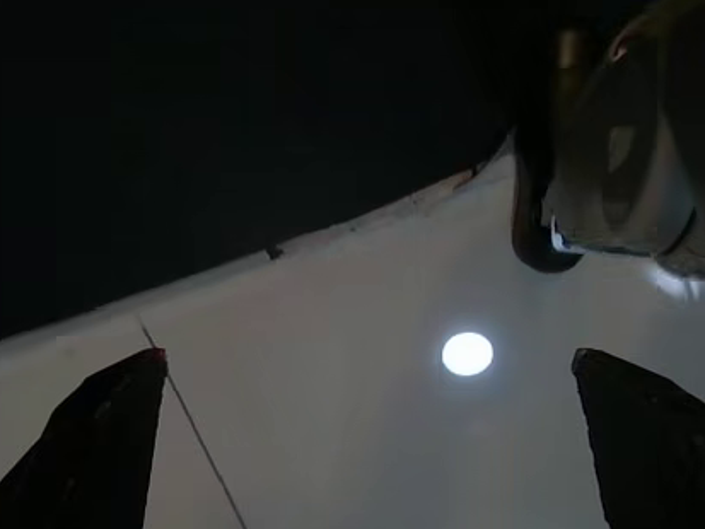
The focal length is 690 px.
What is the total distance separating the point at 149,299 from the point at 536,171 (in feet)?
1.18

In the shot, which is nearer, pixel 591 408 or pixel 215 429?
pixel 591 408

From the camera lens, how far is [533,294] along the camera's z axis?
0.62 m

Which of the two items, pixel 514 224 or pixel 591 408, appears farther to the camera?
pixel 514 224

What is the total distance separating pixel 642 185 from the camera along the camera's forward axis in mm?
239

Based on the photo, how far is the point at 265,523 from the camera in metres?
0.70

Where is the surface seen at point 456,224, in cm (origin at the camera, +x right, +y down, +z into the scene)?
(9.0, -3.4, 60.2)

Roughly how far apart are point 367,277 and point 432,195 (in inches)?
3.65

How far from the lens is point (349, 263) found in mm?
614

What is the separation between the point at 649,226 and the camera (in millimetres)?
242

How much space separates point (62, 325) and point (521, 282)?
42.7 centimetres

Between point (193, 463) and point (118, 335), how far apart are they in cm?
15.4

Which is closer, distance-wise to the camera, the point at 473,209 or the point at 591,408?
the point at 591,408

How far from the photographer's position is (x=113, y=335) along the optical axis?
636 millimetres

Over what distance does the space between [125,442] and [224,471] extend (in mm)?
629

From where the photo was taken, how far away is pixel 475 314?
2.057ft

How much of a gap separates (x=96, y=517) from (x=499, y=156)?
53.8cm

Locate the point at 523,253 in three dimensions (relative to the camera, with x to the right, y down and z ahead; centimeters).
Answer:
(14.9, -0.9, 60.5)

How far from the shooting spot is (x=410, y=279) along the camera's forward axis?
2.028 feet

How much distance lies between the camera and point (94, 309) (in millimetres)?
628

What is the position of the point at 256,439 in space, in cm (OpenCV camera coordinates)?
(-9.5, 17.5, 67.1)
